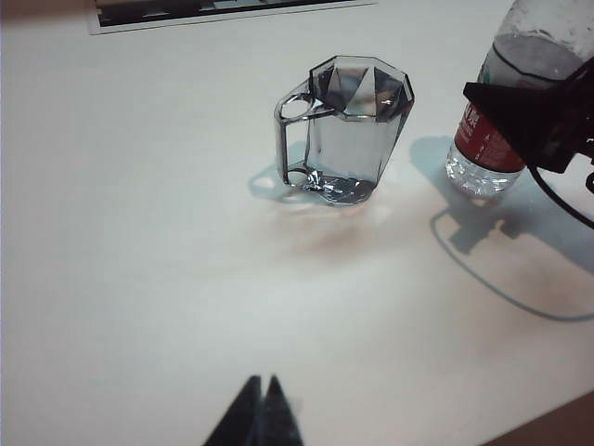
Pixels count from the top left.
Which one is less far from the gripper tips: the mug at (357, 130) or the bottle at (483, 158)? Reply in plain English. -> Comparing the mug at (357, 130) with the bottle at (483, 158), the fingertips are nearer to the mug.
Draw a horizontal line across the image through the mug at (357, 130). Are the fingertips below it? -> Yes.
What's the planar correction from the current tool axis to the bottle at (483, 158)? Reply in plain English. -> In the end effector's frame, pointing the fingers straight at the bottle at (483, 158) calls for a shift of 6.3 inches right and 1.9 inches down.
